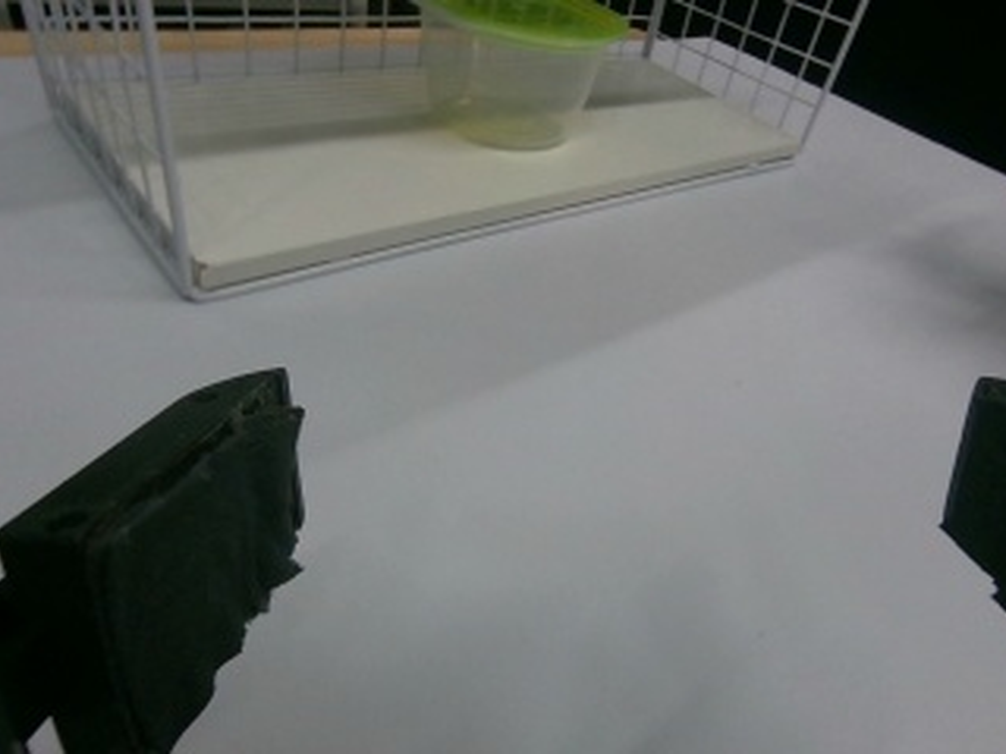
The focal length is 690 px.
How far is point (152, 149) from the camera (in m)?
0.279
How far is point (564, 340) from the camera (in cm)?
26.5
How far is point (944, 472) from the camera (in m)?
0.252
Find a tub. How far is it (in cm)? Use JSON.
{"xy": [517, 70], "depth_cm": 31.9}
